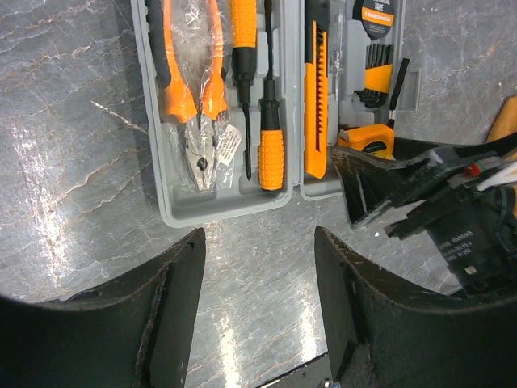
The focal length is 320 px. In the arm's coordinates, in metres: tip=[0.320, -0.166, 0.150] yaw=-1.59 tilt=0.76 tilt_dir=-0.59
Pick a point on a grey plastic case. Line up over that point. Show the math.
Grey plastic case: pixel (182, 209)
Going straight down, the gripper lands at: (189, 186)
Error right in the picture ~ -0.007 m
Error up in the picture ~ -0.020 m
Picture right, in the arm's axes = (cos(yaw), sin(yaw)) = (cos(-1.59), sin(-1.59)) = (-0.019, -1.000)
Picture up, in the arm's axes = (-sin(yaw), cos(yaw)) = (1.000, -0.019)
Move = error right * picture right + error up * picture up = -0.007 * (-0.019, -1.000) + (-0.020) * (1.000, -0.019) = (-0.020, 0.007) m
New position = tip + move = (0.320, -0.166) + (-0.020, 0.007) = (0.300, -0.159) m
Distance to move = sqrt((-0.020)**2 + 0.007**2) = 0.021 m
Lined up before moving (within 0.02 m)? 0.021 >= 0.02, so no
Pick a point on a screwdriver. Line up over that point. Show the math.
Screwdriver: pixel (245, 69)
Going straight down, the gripper lands at: (189, 186)
Error right in the picture ~ 0.046 m
Error up in the picture ~ 0.091 m
Picture right, in the arm's axes = (cos(yaw), sin(yaw)) = (cos(-1.59), sin(-1.59)) = (-0.019, -1.000)
Picture up, in the arm's axes = (-sin(yaw), cos(yaw)) = (1.000, -0.019)
Move = error right * picture right + error up * picture up = 0.046 * (-0.019, -1.000) + 0.091 * (1.000, -0.019) = (0.090, -0.048) m
New position = tip + move = (0.320, -0.166) + (0.090, -0.048) = (0.410, -0.214) m
Distance to move = sqrt(0.090**2 + (-0.048)**2) = 0.102 m
Lined up before moving (within 0.02 m)? 0.102 >= 0.02, so no
